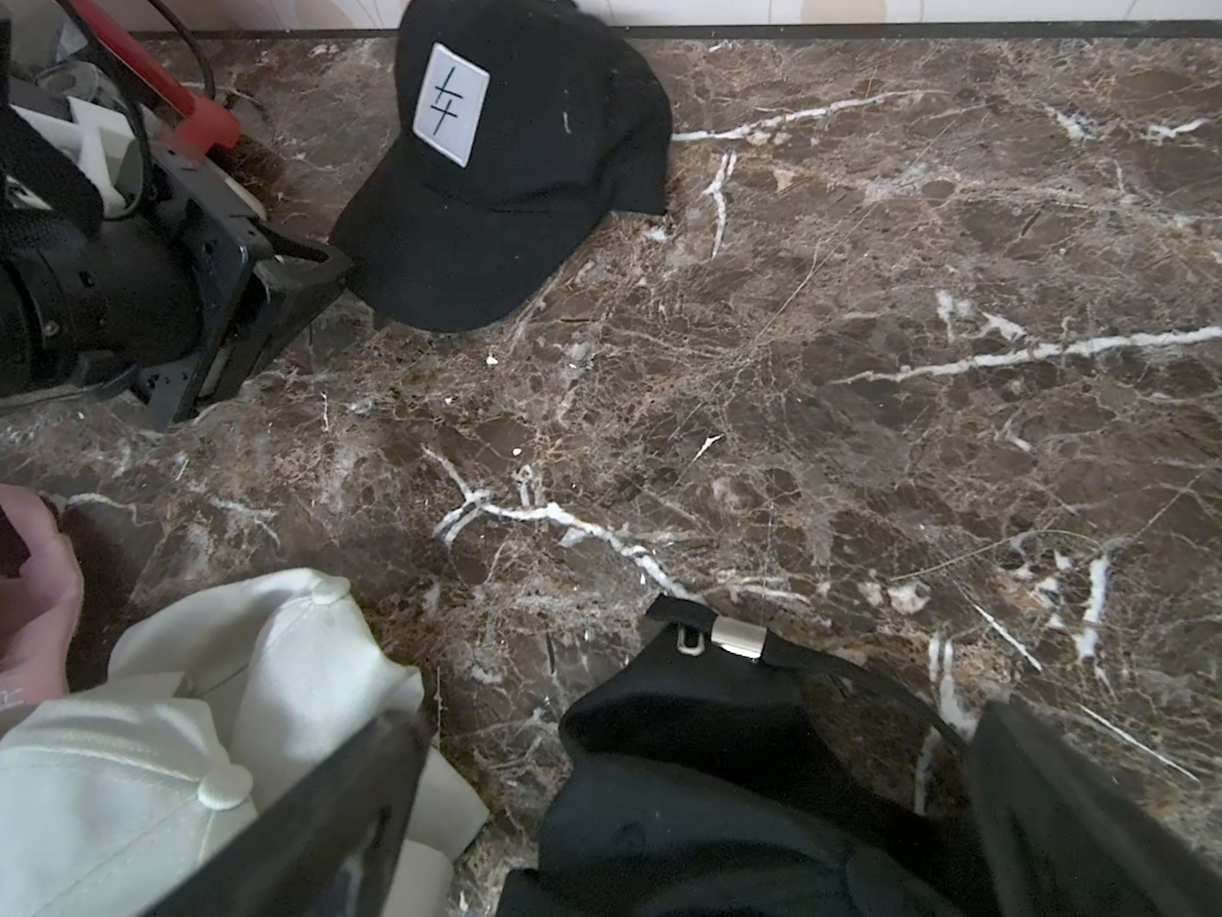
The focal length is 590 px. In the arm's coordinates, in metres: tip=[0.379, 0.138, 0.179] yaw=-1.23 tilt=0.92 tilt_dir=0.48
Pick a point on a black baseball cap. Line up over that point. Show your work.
Black baseball cap: at (535, 115)
Where the gripper would land: (769, 718)
Error right in the picture ≈ -0.113 m
Error up in the picture ≈ 0.276 m
Picture right, in the arm's axes = (cos(yaw), sin(yaw)) = (cos(-1.23), sin(-1.23)) = (0.334, -0.942)
Picture up, in the arm's axes = (-sin(yaw), cos(yaw)) = (0.942, 0.334)
Move = error right × picture right + error up × picture up = -0.113 × (0.334, -0.942) + 0.276 × (0.942, 0.334) = (0.222, 0.199) m
Goal = tip + move = (0.379, 0.138) + (0.222, 0.199) = (0.601, 0.337) m
Length of the move = √(0.222² + 0.199²) = 0.298 m
Already lined up (within 0.02 m)? 0.298 ≥ 0.02, so no
